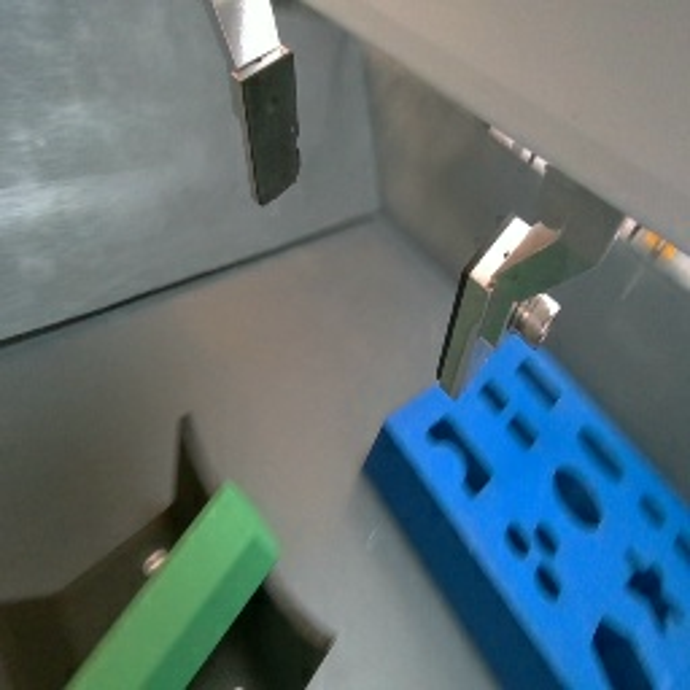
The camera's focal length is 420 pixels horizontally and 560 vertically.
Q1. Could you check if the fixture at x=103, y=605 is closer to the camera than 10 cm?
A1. no

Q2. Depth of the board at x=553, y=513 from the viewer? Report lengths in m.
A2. That's 0.322 m.

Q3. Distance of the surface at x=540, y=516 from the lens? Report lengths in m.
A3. Roughly 0.315 m.

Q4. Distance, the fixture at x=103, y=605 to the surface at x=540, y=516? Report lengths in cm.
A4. My estimate is 29.5 cm.

